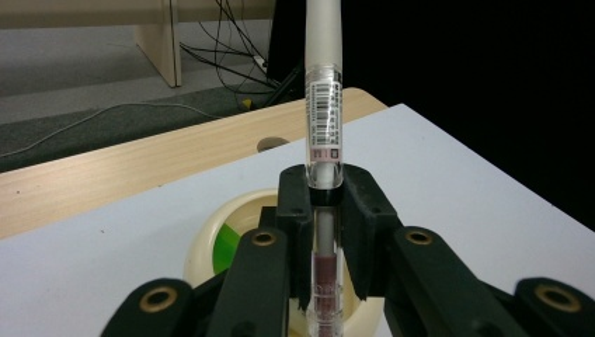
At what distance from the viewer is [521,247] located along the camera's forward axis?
32.6cm

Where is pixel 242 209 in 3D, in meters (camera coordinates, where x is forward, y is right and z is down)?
(0.173, -0.031, 0.023)

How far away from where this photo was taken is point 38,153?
1.16 m

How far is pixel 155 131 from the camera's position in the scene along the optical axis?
1.38m

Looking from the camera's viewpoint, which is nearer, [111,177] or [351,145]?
[111,177]

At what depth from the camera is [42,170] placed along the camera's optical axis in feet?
0.99

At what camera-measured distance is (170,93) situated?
159.8 cm

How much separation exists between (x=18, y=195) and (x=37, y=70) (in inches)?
66.03

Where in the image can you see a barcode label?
(323,106)

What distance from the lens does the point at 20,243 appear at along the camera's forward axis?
0.23m

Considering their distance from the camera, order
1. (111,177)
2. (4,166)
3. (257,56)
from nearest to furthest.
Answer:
(111,177), (4,166), (257,56)

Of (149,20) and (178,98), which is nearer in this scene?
(149,20)

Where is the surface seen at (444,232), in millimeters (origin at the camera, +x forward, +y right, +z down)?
(321, 155, 67)

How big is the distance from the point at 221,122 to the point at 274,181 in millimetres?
141

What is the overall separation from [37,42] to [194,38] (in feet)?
2.73

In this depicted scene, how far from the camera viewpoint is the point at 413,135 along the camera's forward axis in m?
0.45

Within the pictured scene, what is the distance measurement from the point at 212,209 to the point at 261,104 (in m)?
1.47

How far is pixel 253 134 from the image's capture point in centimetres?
41.1
